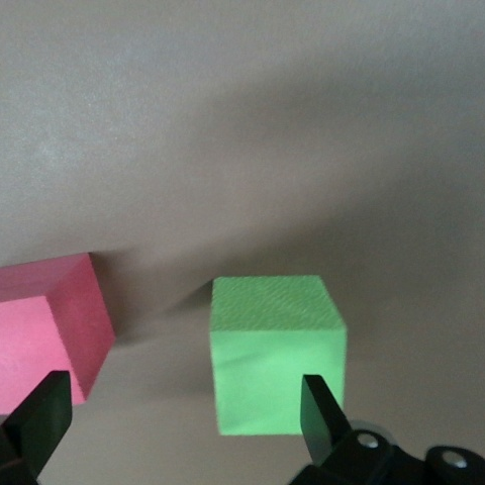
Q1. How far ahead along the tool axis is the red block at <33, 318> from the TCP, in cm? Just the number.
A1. 1.3

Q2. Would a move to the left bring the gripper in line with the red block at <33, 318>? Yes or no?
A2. Yes

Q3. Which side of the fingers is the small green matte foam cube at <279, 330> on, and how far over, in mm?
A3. right: 40

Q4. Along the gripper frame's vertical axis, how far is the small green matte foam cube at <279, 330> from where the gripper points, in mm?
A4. up: 24

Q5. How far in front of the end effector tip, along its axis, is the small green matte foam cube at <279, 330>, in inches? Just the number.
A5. 0.5

